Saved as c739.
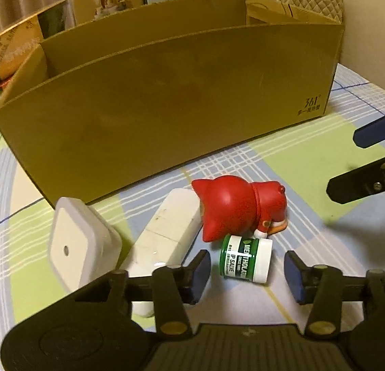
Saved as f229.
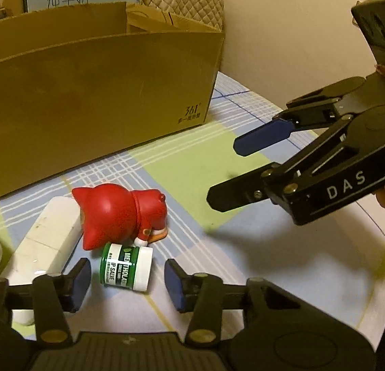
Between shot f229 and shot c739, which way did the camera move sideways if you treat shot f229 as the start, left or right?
left
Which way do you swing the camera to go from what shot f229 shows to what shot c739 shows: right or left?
left
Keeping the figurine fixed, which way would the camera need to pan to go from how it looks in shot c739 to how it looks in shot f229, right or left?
right
